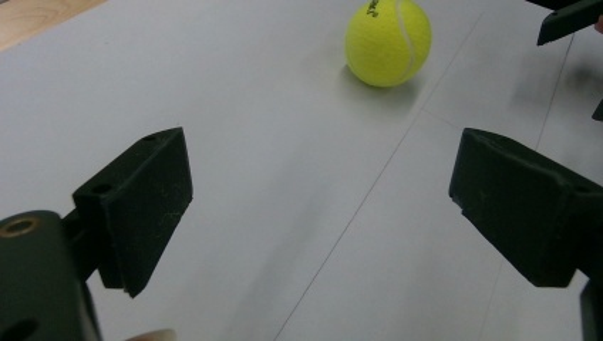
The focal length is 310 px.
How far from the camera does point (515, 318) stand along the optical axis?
0.566 ft

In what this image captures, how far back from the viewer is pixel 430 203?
20.7cm

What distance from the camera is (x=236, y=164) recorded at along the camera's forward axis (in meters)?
0.208

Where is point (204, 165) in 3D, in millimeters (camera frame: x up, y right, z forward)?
(3, -64, 206)

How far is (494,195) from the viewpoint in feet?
0.261

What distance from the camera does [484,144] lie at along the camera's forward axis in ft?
0.272

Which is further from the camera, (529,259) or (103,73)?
(103,73)

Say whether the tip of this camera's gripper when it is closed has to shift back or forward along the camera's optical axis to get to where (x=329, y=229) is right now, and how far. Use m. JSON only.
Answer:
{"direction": "forward", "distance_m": 0.077}

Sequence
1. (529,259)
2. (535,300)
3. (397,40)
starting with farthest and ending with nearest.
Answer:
(397,40) → (535,300) → (529,259)

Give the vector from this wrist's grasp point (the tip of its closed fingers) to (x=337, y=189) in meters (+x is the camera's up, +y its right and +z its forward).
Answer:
(-0.006, 0.014, 0.093)

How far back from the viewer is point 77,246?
6.2 centimetres

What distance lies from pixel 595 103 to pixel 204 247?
0.361 metres

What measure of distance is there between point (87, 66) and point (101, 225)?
0.243m

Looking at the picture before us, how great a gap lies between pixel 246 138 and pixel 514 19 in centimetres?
33.9

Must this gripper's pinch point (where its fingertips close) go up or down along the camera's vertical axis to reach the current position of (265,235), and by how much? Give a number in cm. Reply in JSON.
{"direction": "down", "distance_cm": 3.2}

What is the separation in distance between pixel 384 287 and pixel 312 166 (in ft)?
0.291

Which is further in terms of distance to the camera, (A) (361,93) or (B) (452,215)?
(A) (361,93)

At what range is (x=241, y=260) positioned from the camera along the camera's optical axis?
174mm

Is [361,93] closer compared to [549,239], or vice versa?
[549,239]

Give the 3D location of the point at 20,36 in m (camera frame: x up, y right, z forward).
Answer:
(0.125, -0.261, 0.286)

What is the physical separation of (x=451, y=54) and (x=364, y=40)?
0.426 ft

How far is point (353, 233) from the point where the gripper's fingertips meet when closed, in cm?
8.7

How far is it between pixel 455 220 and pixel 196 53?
9.58 inches

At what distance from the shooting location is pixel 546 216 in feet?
0.215

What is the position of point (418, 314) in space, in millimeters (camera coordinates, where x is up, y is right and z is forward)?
(-80, 65, 168)

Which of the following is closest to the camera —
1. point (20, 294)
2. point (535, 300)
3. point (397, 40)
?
point (20, 294)

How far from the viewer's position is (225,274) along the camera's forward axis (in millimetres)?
169
